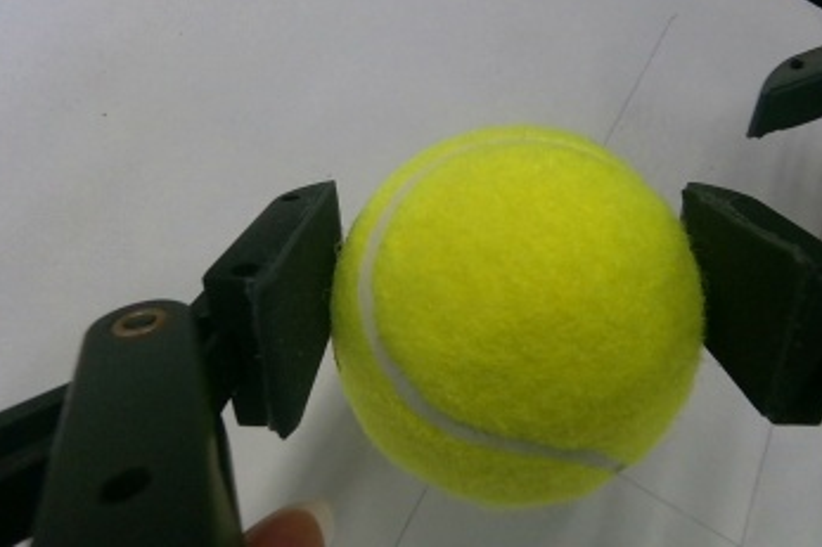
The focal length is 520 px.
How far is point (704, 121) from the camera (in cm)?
21.2
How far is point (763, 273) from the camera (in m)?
0.083
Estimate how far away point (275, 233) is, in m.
0.085
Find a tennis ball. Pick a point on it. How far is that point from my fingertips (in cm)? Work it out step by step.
Where the fingertips would meet: at (498, 240), depth: about 10.8 cm
Tennis ball: at (519, 299), depth: about 6.0 cm
Forward = object depth - fingertip depth = 6.0 - 10.8 = -4.8 cm
Right of the fingertips: about 0.0 cm
Down from the fingertips: about 0.9 cm
Straight-line distance = sqrt(forward^2 + right^2 + down^2) = sqrt((-4.8)^2 + 0.0^2 + 0.9^2) = 4.9 cm
